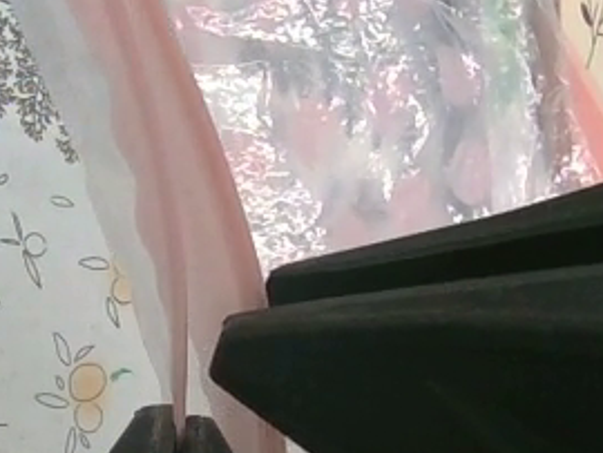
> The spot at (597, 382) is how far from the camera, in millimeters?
98 millimetres
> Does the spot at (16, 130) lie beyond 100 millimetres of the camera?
yes
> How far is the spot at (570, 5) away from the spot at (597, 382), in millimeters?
393 millimetres
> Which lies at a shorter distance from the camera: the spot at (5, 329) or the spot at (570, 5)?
the spot at (5, 329)
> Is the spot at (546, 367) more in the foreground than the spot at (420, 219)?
yes
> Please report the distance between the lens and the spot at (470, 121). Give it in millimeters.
405 millimetres
